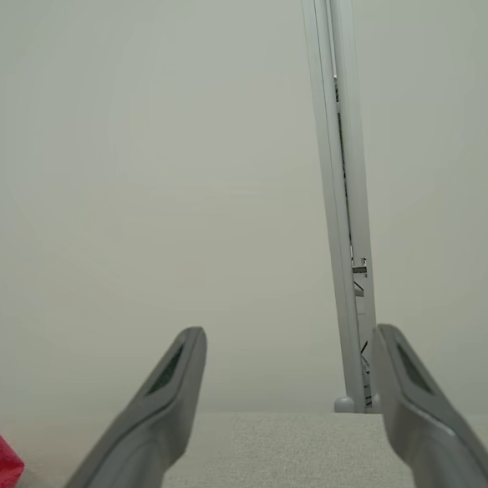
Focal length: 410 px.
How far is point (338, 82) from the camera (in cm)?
66.9
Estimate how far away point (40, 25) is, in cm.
68.7
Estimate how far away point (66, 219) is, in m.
0.81
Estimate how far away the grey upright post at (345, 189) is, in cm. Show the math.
Real size ≈ 7.3 cm
Edge pixels: (323, 192), (366, 188)
Size in the image = sqrt((366 - 323)^2 + (192 - 188)^2) = 43 px
Depth = focal length * real size / size in the image = 410 * 7.3 / 43 = 69.6 cm
